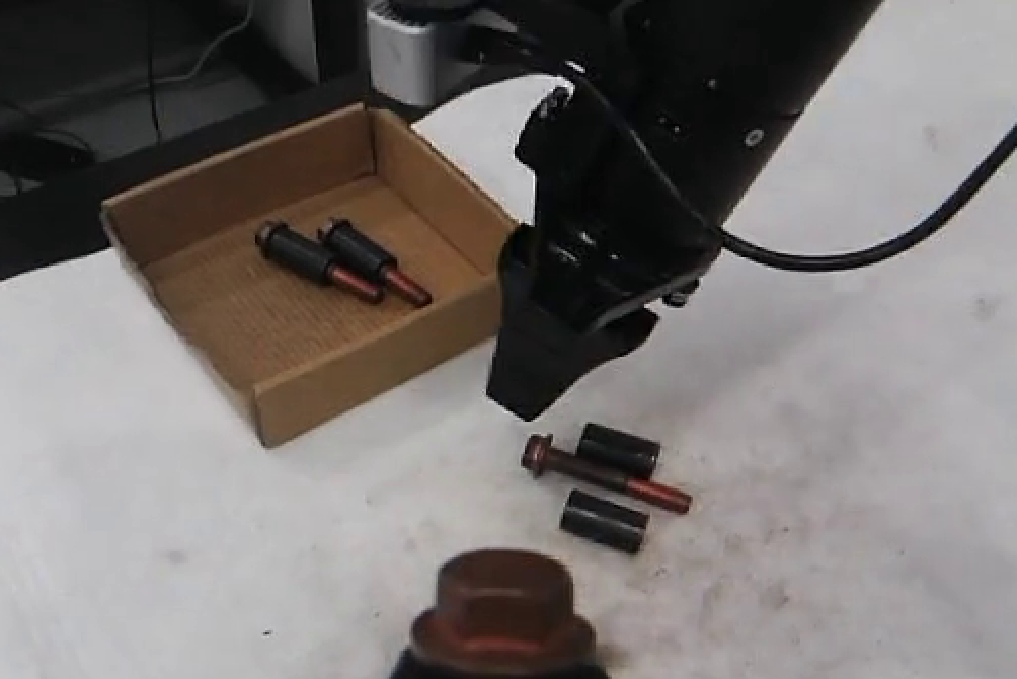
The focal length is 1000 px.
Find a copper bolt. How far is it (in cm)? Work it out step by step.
Pixel: (541, 457)
Edge pixels: (526, 451), (690, 495)
Size in pixels = √((690 − 526)² + (495 − 451)²) = 170 px
Actual size ≈ 7.2 cm
Depth = focal length × actual size ÷ size in pixels = 1000 × 7.2 ÷ 170 = 42.4 cm
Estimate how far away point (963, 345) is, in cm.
49.6
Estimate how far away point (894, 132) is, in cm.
60.7
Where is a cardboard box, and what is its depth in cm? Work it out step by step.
Pixel: (225, 292)
Edge pixels: (179, 330), (470, 184)
Size in pixels = √((470 − 179)² + (330 − 184)²) = 326 px
Actual size ≈ 16.3 cm
Depth = focal length × actual size ÷ size in pixels = 1000 × 16.3 ÷ 326 = 50.0 cm
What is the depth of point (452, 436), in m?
0.45
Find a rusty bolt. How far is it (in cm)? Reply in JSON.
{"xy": [505, 619], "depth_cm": 10.5}
